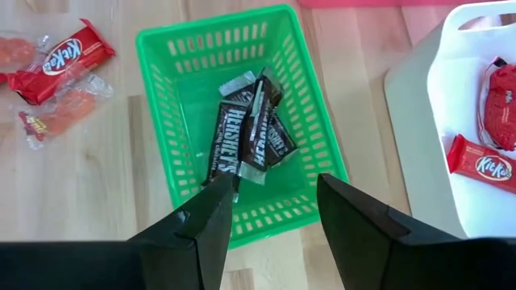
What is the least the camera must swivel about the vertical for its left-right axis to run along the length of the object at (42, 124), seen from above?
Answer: 38°
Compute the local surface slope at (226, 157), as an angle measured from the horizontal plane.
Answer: 10°
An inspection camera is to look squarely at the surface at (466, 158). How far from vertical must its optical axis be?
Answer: 12°
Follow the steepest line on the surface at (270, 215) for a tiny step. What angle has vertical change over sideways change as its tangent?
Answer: 80°
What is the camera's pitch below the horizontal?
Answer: 80°
